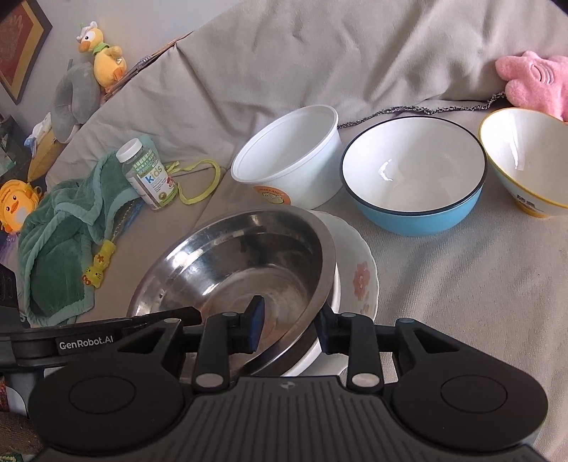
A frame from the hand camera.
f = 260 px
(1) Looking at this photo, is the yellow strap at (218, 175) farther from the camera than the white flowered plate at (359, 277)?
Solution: Yes.
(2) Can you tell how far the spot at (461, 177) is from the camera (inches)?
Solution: 8.1 in.
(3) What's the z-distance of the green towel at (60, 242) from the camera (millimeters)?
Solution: 492 mm.
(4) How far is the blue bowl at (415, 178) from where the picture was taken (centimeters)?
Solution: 26.7 cm.
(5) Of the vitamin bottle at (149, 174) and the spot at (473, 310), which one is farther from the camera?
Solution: The vitamin bottle at (149, 174).
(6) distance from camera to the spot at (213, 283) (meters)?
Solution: 0.214 m.
